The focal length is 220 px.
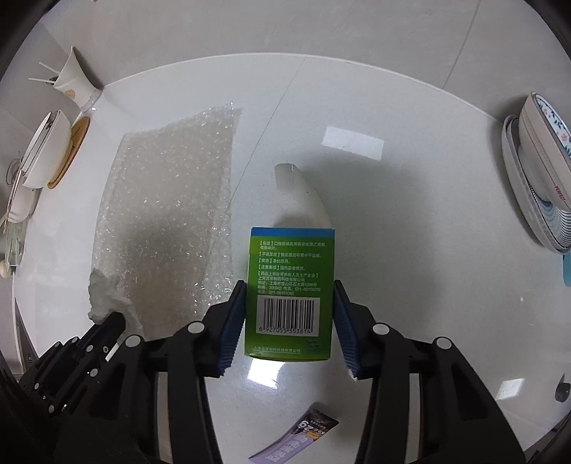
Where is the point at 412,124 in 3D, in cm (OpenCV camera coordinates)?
(13.1, -11.6, 18.9)

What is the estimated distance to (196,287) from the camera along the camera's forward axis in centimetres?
17.1

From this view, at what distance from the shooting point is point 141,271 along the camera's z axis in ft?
0.590

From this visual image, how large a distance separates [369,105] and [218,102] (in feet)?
0.573

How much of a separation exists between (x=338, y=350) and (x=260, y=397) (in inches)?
3.03

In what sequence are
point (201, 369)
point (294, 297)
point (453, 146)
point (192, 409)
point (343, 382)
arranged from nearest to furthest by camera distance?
point (192, 409), point (201, 369), point (294, 297), point (343, 382), point (453, 146)

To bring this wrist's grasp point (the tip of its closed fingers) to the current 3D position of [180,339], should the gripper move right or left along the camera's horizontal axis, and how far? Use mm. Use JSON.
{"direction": "left", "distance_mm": 41}

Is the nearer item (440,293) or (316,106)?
(440,293)

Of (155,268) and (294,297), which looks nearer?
(294,297)

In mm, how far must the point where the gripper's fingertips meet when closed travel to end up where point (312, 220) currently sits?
66

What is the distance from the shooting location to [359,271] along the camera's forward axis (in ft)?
0.527

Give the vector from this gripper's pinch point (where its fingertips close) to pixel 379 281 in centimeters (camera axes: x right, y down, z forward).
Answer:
(6.7, 0.1, 2.8)

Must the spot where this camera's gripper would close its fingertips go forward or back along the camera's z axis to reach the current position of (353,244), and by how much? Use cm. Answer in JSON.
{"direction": "forward", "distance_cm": 3.7}

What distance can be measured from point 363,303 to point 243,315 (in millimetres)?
94

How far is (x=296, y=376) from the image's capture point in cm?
14.6

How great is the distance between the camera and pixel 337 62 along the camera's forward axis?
22.2 cm

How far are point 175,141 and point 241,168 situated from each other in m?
0.101

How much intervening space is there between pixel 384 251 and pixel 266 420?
17.6cm

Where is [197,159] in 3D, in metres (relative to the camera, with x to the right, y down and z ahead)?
(-0.096, -0.075, 0.202)

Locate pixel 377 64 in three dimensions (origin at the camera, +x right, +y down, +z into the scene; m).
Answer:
(0.114, -0.222, 0.211)

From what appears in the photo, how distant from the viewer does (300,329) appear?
106 mm

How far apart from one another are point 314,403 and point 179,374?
0.458 ft

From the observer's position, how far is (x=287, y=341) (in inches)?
4.13

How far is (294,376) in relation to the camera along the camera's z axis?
0.478 feet

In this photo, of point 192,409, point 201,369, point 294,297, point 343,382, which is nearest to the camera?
point 192,409

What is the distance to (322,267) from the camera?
113mm
